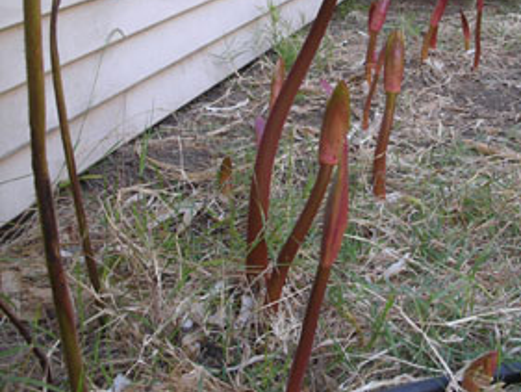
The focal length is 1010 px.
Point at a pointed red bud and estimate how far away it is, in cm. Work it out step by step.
Position in the image: (336, 212)
Opposite edges: (327, 266), (345, 138)
Span in the image = sqrt((345 - 327)^2 + (266 - 138)^2) = 129 px
Physical span ≈ 9.3 cm
Distance = focal length * physical span / span in the image = 1010 * 9.3 / 129 = 72.8 cm
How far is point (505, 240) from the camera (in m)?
1.156
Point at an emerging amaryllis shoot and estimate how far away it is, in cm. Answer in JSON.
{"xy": [295, 78], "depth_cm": 85.5}
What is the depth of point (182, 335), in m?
0.946
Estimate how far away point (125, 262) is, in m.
1.030
